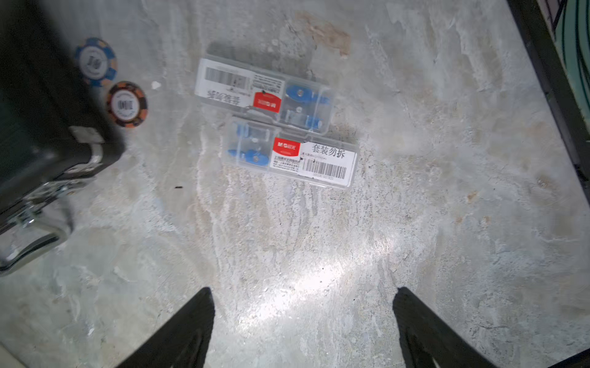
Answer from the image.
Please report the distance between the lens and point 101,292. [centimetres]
23.2

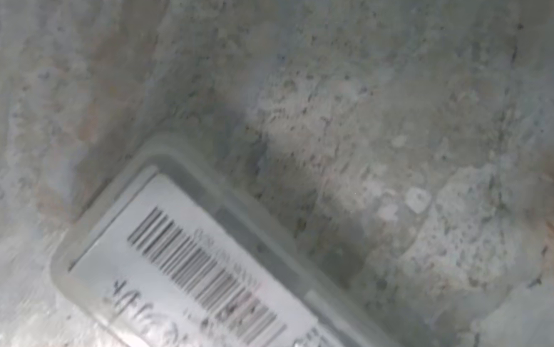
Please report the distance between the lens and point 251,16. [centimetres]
10.9

